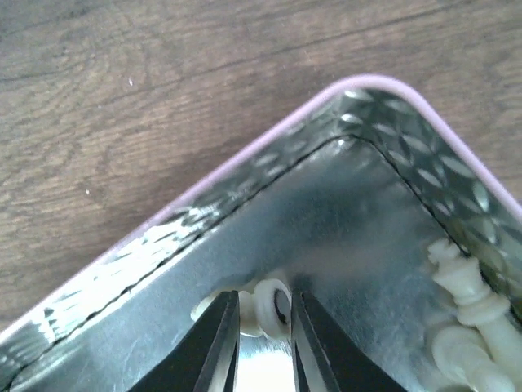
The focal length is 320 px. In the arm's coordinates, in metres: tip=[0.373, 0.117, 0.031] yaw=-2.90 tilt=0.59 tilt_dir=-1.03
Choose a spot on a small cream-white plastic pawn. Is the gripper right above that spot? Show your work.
Small cream-white plastic pawn: at (459, 350)
Going straight down, the gripper lands at: (269, 305)
Offset right in the image ≈ 0.055 m
Offset up in the image ≈ -0.010 m
Image right, in the arm's axes = (cos(yaw), sin(yaw)) = (cos(-2.90), sin(-2.90)) = (-0.971, -0.239)
Image up, in the arm's axes = (-sin(yaw), cos(yaw)) = (0.239, -0.971)
Move = offset right × image right + offset up × image up = 0.055 × (-0.971, -0.239) + (-0.010) × (0.239, -0.971) = (-0.056, -0.003) m
Goal = tip + move = (0.373, 0.117) + (-0.056, -0.003) = (0.317, 0.114) m
Distance to move = √((-0.056)² + (-0.003)²) = 0.056 m
Lined up (within 0.02 m)? 0.056 ≥ 0.02, so no
